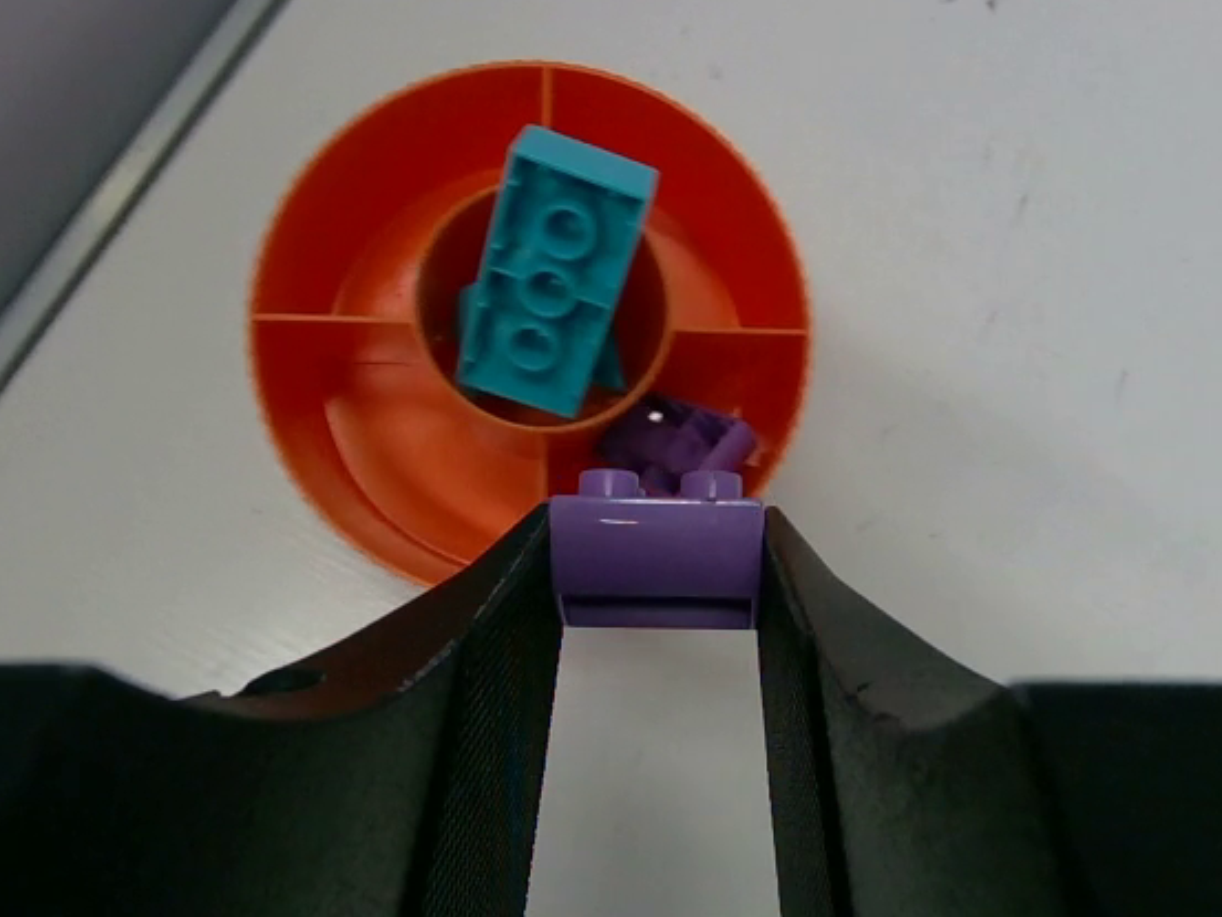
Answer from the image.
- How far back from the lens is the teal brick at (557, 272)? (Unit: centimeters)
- 19.9 cm.
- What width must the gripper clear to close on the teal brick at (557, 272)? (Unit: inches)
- 1.3 in.
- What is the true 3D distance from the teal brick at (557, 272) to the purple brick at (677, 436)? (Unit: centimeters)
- 7.5 cm.
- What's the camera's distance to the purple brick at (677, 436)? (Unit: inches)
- 10.1 in.
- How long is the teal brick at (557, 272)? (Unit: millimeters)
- 66 mm.
